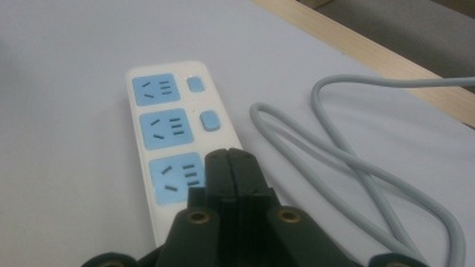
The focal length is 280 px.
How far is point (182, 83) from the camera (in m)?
0.23
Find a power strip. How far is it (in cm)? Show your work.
Location: (183, 128)
Endpoints: (139, 158), (239, 139)
Size in the image = sqrt((239 - 139)^2 + (158 - 139)^2) = 102 px
Real size ≈ 7.1 cm
Distance from the camera = focal length * real size / size in the image = 280 * 7.1 / 102 = 19.5 cm
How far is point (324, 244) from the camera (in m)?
0.06
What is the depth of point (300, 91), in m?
0.28
